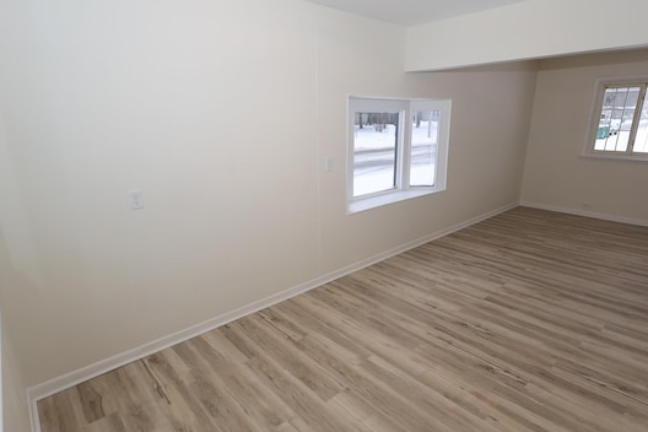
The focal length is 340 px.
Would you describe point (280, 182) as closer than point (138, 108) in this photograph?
No

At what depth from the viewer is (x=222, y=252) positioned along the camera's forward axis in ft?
8.65

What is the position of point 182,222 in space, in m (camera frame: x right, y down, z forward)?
(-0.98, 0.05, 2.39)

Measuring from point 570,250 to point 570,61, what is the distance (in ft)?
10.5

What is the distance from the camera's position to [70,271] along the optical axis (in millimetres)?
2014

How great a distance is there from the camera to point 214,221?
254 centimetres

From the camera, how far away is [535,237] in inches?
181

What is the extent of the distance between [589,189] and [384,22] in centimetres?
450

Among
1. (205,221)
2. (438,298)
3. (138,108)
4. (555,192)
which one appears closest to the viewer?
(138,108)

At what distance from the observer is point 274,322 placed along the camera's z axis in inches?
109

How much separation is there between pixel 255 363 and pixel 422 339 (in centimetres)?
121

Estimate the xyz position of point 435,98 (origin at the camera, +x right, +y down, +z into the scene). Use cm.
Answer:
(129, -136, 399)

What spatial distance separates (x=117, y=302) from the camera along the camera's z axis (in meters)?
2.22

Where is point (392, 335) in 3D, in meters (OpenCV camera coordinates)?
(0.51, 0.90, 2.57)

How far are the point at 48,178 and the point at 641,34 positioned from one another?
12.2ft

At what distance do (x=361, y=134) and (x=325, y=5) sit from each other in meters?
1.26

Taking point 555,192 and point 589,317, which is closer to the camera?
point 589,317

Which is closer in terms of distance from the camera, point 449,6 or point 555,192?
point 449,6

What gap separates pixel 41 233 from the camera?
1.89 metres

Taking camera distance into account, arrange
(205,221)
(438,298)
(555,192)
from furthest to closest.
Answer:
(555,192)
(438,298)
(205,221)

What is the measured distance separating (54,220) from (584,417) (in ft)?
10.1

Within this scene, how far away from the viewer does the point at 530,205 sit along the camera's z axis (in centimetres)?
613

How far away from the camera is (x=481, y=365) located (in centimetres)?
224
